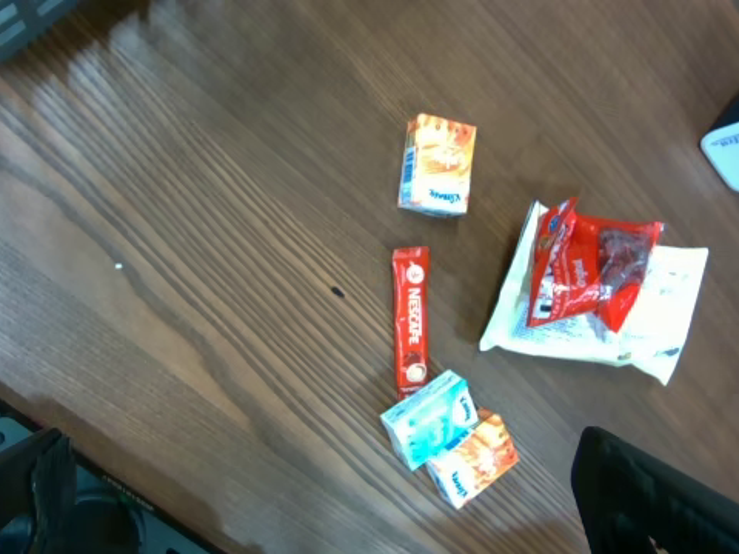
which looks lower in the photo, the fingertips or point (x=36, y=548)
Point (x=36, y=548) is lower in the photo.
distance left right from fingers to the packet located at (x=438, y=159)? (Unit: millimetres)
It's 91 millimetres to the right.
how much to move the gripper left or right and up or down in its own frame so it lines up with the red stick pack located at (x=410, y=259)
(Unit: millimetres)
It's 71 millimetres to the right and 96 millimetres down in the gripper's frame.
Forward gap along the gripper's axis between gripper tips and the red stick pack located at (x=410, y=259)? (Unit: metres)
Close to 0.309 metres.
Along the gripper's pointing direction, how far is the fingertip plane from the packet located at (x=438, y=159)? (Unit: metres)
About 0.330 metres, forward only.
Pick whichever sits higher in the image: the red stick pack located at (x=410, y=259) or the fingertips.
The red stick pack located at (x=410, y=259) is higher in the image.
